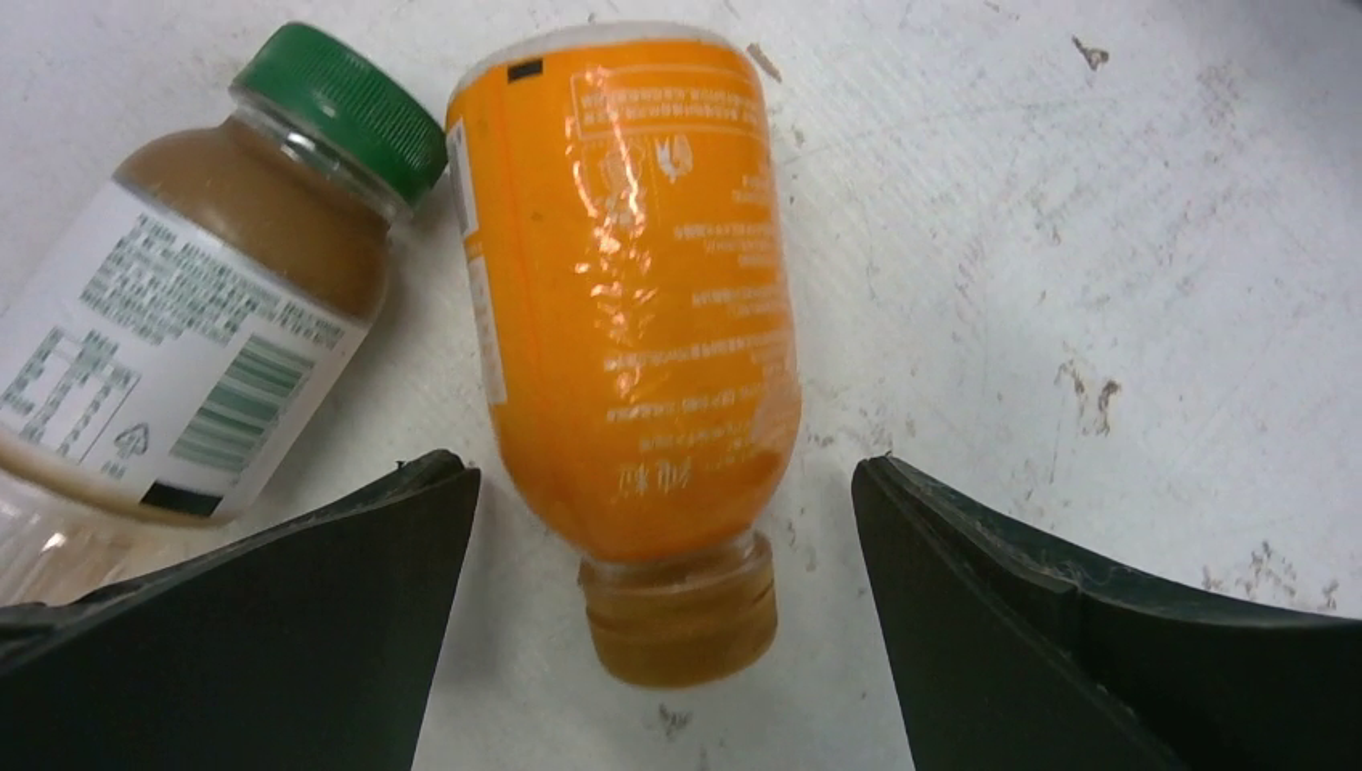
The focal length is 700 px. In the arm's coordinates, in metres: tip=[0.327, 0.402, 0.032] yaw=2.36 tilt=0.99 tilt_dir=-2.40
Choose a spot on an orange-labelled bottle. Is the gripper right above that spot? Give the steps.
Orange-labelled bottle: at (635, 307)
Where the gripper would land: (661, 469)
Error right in the picture ≈ -0.007 m
Error up in the picture ≈ 0.027 m
Picture right, in the arm's axes = (cos(yaw), sin(yaw)) = (cos(2.36), sin(2.36)) = (-0.710, 0.704)
Picture up, in the arm's axes = (-sin(yaw), cos(yaw)) = (-0.704, -0.710)
Move = error right * picture right + error up * picture up = -0.007 * (-0.710, 0.704) + 0.027 * (-0.704, -0.710) = (-0.014, -0.024) m
Goal = tip + move = (0.327, 0.402) + (-0.014, -0.024) = (0.313, 0.378) m
Length of the move = sqrt((-0.014)^2 + (-0.024)^2) = 0.028 m
Lined up (within 0.02 m)? 0.028 >= 0.02, so no
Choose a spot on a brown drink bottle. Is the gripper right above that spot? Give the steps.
Brown drink bottle: at (209, 322)
Where the gripper would land: (661, 469)
Error right in the picture ≈ -0.080 m
Error up in the picture ≈ 0.025 m
Picture right, in the arm's axes = (cos(yaw), sin(yaw)) = (cos(2.36), sin(2.36)) = (-0.710, 0.704)
Picture up, in the arm's axes = (-sin(yaw), cos(yaw)) = (-0.704, -0.710)
Move = error right * picture right + error up * picture up = -0.080 * (-0.710, 0.704) + 0.025 * (-0.704, -0.710) = (0.039, -0.074) m
Goal = tip + move = (0.327, 0.402) + (0.039, -0.074) = (0.366, 0.328) m
Length of the move = sqrt(0.039^2 + (-0.074)^2) = 0.084 m
Lined up (within 0.02 m)? 0.084 >= 0.02, so no
